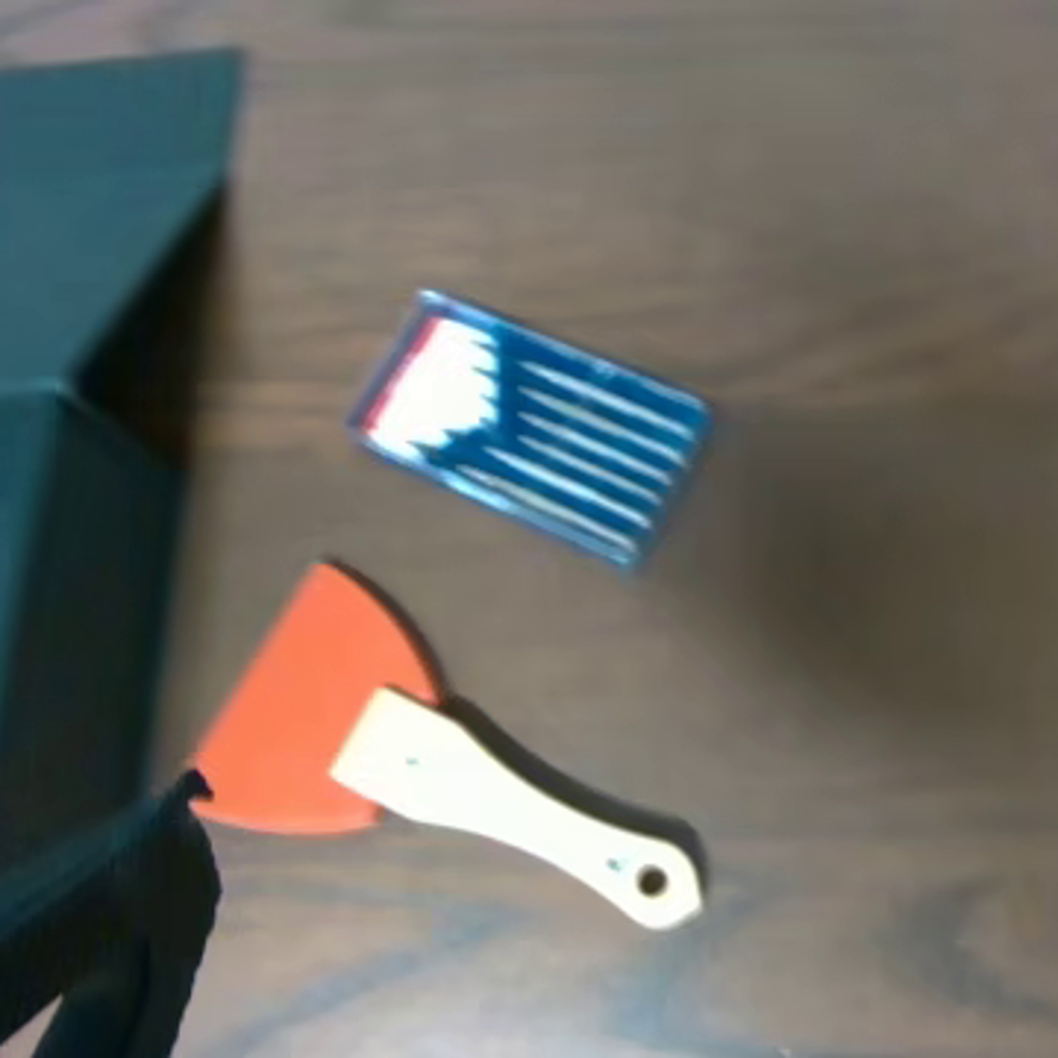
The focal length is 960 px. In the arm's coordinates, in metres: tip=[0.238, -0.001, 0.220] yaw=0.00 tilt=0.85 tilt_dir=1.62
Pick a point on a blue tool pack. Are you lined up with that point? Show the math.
Blue tool pack: pixel (539, 427)
Where the gripper would land, going straight down: (700, 927)
Gap right in the picture ≈ -0.063 m
Gap up in the picture ≈ 0.183 m
Picture right, in the arm's axes = (cos(yaw), sin(yaw)) = (cos(0.00), sin(0.00)) = (1.000, 0.000)
Picture up, in the arm's axes = (-sin(yaw), cos(yaw)) = (0.000, 1.000)
Move = gap right × picture right + gap up × picture up = -0.063 × (1.000, 0.000) + 0.183 × (0.000, 1.000) = (-0.063, 0.183) m
Goal = tip + move = (0.238, -0.001) + (-0.063, 0.183) = (0.175, 0.182) m
Length of the move = √((-0.063)² + 0.183²) = 0.194 m
Lined up (within 0.02 m)? 0.194 ≥ 0.02, so no
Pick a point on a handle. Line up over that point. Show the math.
Handle: pixel (415, 765)
Where the gripper would land, going straight down: (700, 927)
Gap right in the picture ≈ -0.095 m
Gap up in the picture ≈ 0.049 m
Picture right, in the arm's axes = (cos(yaw), sin(yaw)) = (cos(0.00), sin(0.00)) = (1.000, 0.000)
Picture up, in the arm's axes = (-sin(yaw), cos(yaw)) = (0.000, 1.000)
Move = gap right × picture right + gap up × picture up = -0.095 × (1.000, 0.000) + 0.049 × (0.000, 1.000) = (-0.095, 0.049) m
Goal = tip + move = (0.238, -0.001) + (-0.095, 0.049) = (0.143, 0.048) m
Length of the move = √((-0.095)² + 0.049²) = 0.107 m
Already lined up (within 0.02 m)? 0.107 ≥ 0.02, so no
